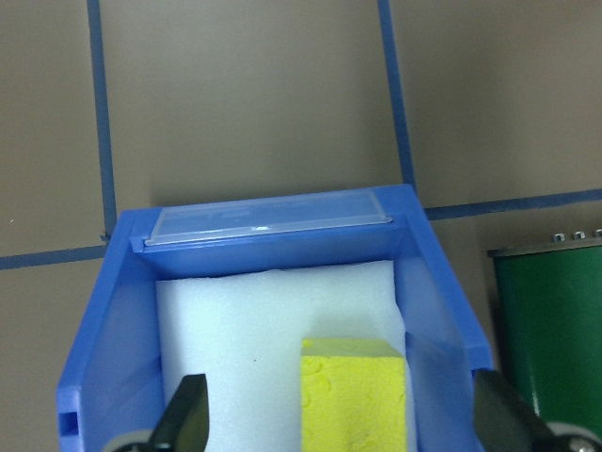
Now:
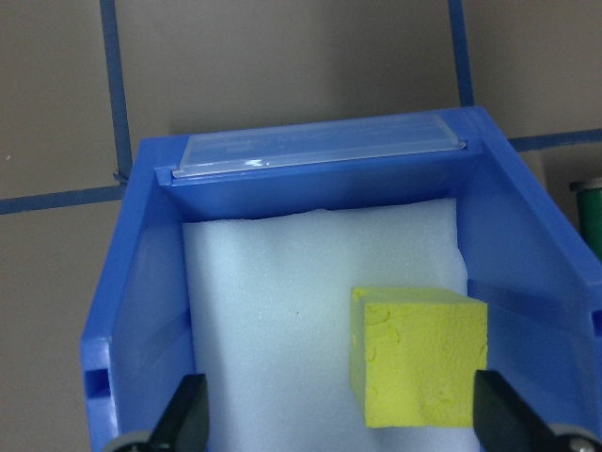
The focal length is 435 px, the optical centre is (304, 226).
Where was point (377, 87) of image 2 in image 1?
[330, 161]
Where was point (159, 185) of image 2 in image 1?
[133, 251]
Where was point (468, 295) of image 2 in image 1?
[405, 345]
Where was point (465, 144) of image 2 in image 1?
[391, 219]
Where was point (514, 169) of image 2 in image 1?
[427, 243]
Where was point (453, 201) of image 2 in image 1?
[391, 263]
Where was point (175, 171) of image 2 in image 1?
[147, 240]
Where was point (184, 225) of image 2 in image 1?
[157, 283]
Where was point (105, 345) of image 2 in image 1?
[76, 392]
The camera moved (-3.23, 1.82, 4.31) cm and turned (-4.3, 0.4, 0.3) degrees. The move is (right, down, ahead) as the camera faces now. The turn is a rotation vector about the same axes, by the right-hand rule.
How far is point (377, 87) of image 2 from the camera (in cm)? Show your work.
Same point in image 1: (330, 161)
Lens distortion: small
With the camera's turn undone = (330, 161) rotated by (4.3, -0.4, -0.3) degrees = (327, 127)
Parallax in x = 327 - 377 = -50 px
Pixels from centre = 327 - 304 = 23 px
Depth = (focal length × move right - pixels from centre × move ahead) / parallax = (435 × (-3.23) - 23 × 4.31) / (-50) = (-1405.05 - 99.13) / (-50) = -1504.18 / (-50) = 30.1 cm
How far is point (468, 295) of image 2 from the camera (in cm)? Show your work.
Same point in image 1: (405, 345)
Lens distortion: small
With the camera's turn undone = (405, 345) rotated by (4.3, -0.4, -0.3) degrees = (401, 310)
Parallax in x = 401 - 468 = -67 px
Pixels from centre = 401 - 304 = 97 px
Depth = (focal length × move right - pixels from centre × move ahead) / parallax = (435 × (-3.23) - 97 × 4.31) / (-67) = (-1405.05 - 418.07) / (-67) = -1823.12 / (-67) = 27.2 cm
